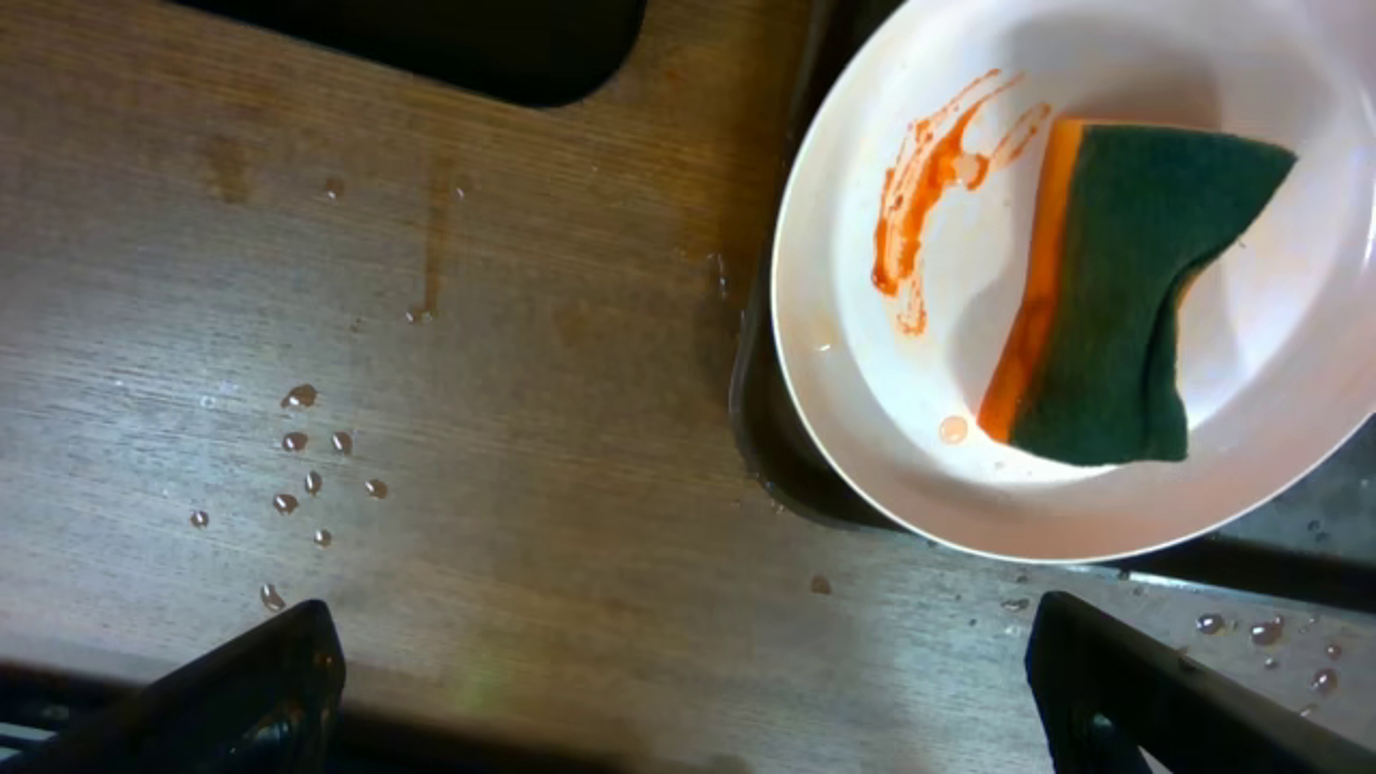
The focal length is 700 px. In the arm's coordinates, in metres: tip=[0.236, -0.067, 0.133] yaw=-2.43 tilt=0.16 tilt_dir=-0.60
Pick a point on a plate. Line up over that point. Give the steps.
Plate: pixel (1254, 67)
Spot straight below the gripper: (705, 360)
Error right in the picture ≈ 0.157 m
Error up in the picture ≈ 0.090 m
Picture right, in the arm's axes = (cos(yaw), sin(yaw)) = (cos(-2.43), sin(-2.43)) = (-0.757, -0.653)
Picture up, in the arm's axes = (-sin(yaw), cos(yaw)) = (0.653, -0.757)
Move = error right * picture right + error up * picture up = 0.157 * (-0.757, -0.653) + 0.090 * (0.653, -0.757) = (-0.060, -0.171) m
Goal = tip + move = (0.236, -0.067) + (-0.060, -0.171) = (0.176, -0.238) m
Distance to move = sqrt((-0.060)^2 + (-0.171)^2) = 0.181 m
Lined up already (within 0.02 m)? 0.181 >= 0.02, so no
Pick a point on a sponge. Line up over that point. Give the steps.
Sponge: pixel (1153, 194)
Spot straight below the gripper: (705, 360)
Error right in the picture ≈ 0.120 m
Error up in the picture ≈ 0.055 m
Picture right, in the arm's axes = (cos(yaw), sin(yaw)) = (cos(-2.43), sin(-2.43)) = (-0.757, -0.653)
Picture up, in the arm's axes = (-sin(yaw), cos(yaw)) = (0.653, -0.757)
Move = error right * picture right + error up * picture up = 0.120 * (-0.757, -0.653) + 0.055 * (0.653, -0.757) = (-0.055, -0.120) m
Goal = tip + move = (0.236, -0.067) + (-0.055, -0.120) = (0.181, -0.187) m
Distance to move = sqrt((-0.055)^2 + (-0.120)^2) = 0.132 m
Lined up already (within 0.02 m)? 0.132 >= 0.02, so no
